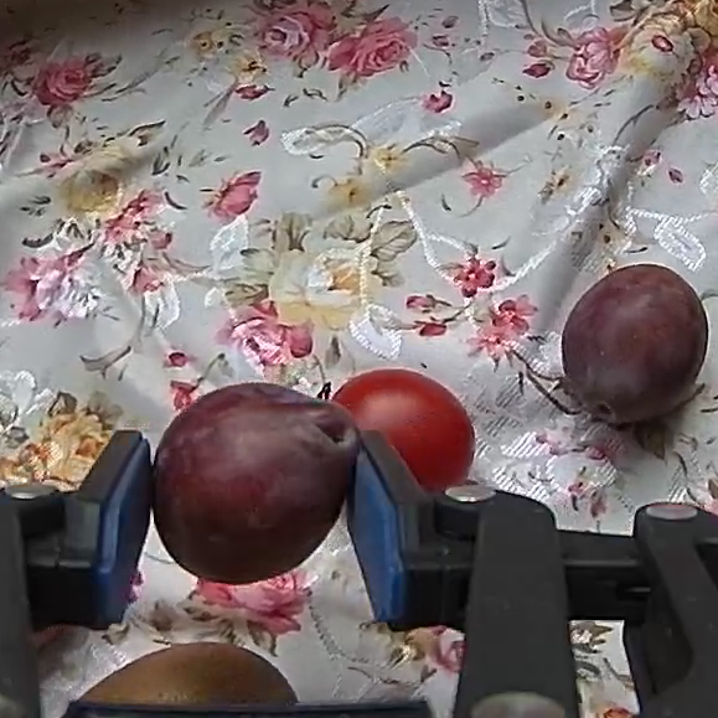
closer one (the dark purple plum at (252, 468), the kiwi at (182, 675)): The dark purple plum.
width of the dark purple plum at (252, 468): 2.6 cm.
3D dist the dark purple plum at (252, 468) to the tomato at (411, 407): 8.6 cm.
